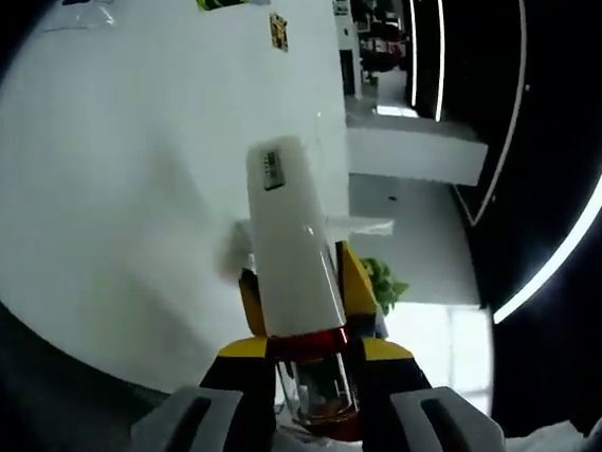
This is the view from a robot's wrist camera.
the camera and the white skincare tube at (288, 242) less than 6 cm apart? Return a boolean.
False

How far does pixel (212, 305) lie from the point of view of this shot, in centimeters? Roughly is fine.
About 19 cm

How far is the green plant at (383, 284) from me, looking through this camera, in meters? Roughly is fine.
About 1.05 m

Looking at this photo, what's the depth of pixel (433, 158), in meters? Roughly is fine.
About 2.54 m

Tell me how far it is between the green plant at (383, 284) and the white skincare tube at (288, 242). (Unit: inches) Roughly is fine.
About 42 in

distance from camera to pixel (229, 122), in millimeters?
About 190 mm

